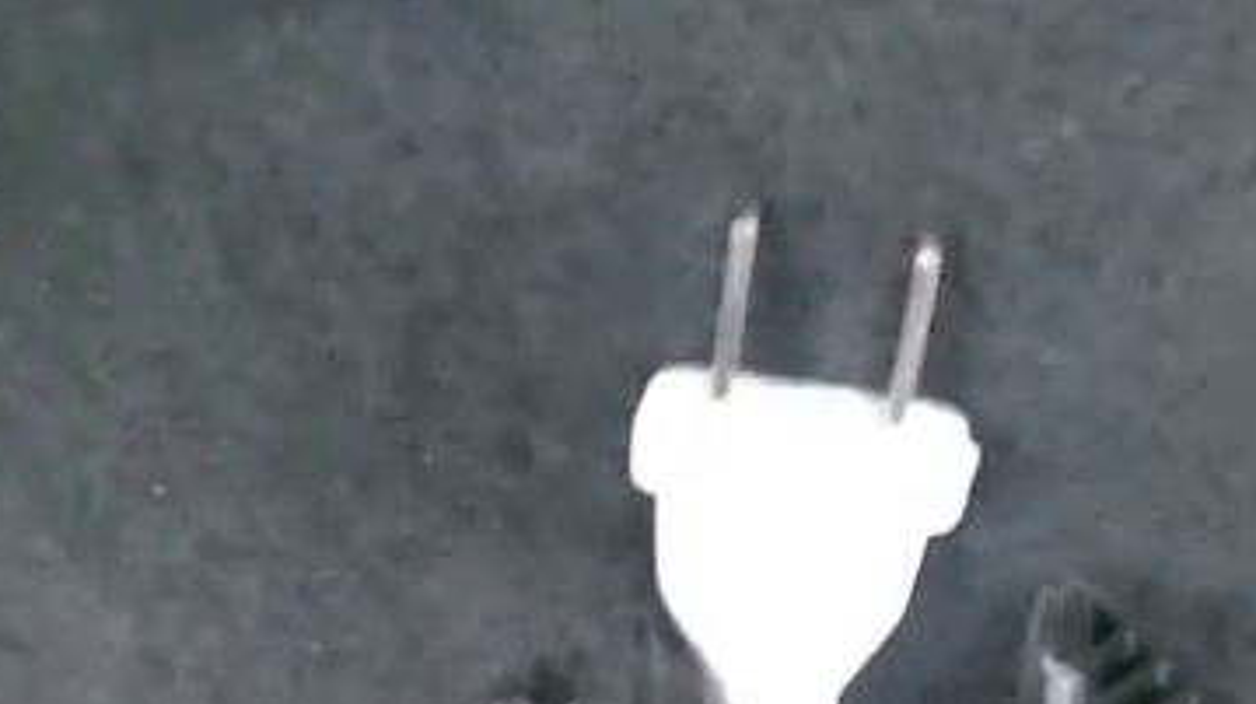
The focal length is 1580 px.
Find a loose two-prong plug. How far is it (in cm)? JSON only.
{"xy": [792, 520], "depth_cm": 11.4}
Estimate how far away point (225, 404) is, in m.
0.127
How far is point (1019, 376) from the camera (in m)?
0.118
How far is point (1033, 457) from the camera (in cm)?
12.1
